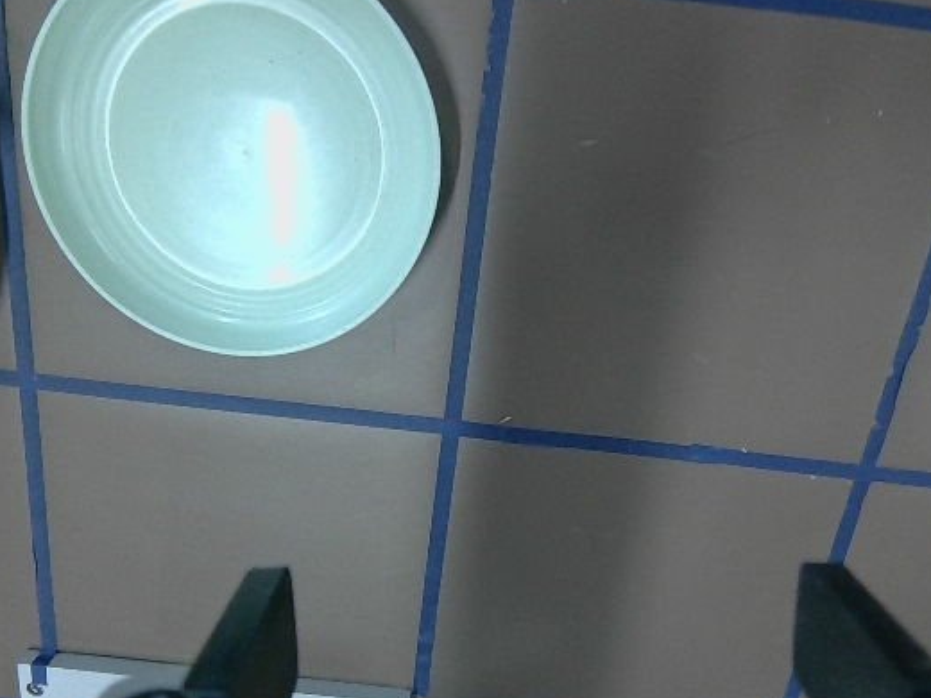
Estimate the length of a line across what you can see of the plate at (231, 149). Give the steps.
True size ≈ 19.6 cm
Edge pixels: (24, 153), (439, 153)
Size in pixels = 439 - 24 = 415 px
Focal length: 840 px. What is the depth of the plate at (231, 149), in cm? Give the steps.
Distance from the camera = focal length · true size / size in pixels = 840 · 19.6 / 415 = 39.7 cm
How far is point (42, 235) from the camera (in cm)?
43.3
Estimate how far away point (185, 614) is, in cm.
52.1
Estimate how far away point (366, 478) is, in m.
0.483
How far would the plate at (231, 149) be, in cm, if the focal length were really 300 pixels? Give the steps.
Distance from the camera = focal length · true size / size in pixels = 300 · 19.6 / 415 = 14.2 cm
